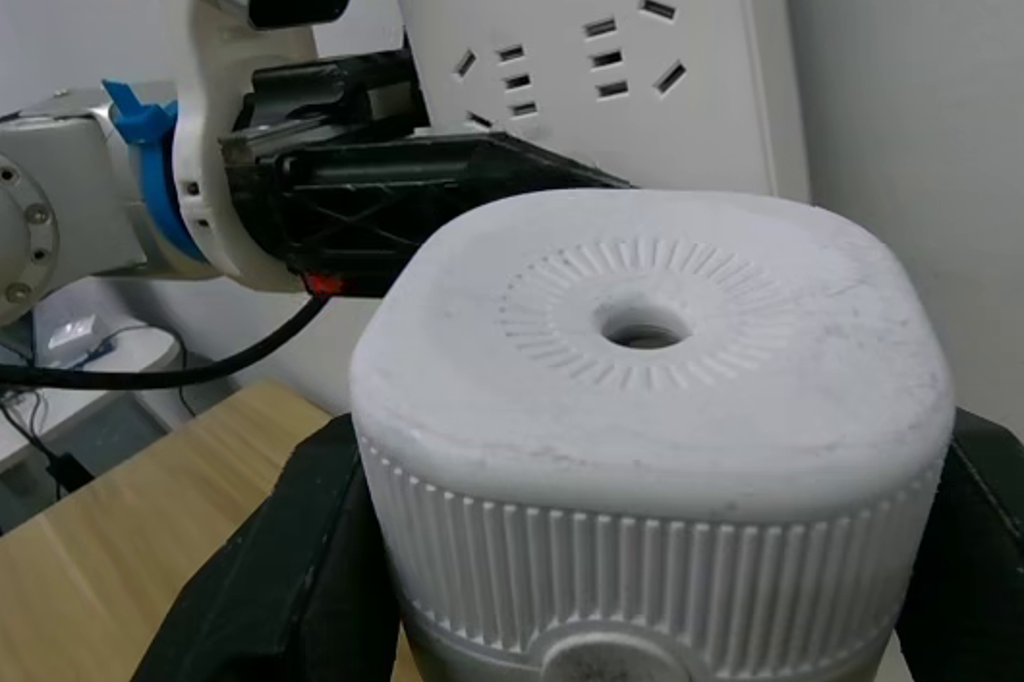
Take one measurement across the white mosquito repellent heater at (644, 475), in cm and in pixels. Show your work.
Actual size ~ 5.1 cm
Edge pixels: (356, 434), (928, 516)
Size in the image = sqrt((928 - 356)**2 + (516 - 434)**2) = 578 px
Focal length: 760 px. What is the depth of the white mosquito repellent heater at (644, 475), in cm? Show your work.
Depth = focal length * actual size / size in the image = 760 * 5.1 / 578 = 6.7 cm
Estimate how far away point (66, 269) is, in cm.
20.8
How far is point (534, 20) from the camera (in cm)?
14.5
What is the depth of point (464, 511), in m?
0.062
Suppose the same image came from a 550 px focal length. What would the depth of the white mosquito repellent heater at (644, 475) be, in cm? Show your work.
Depth = focal length * actual size / size in the image = 550 * 5.1 / 578 = 4.9 cm
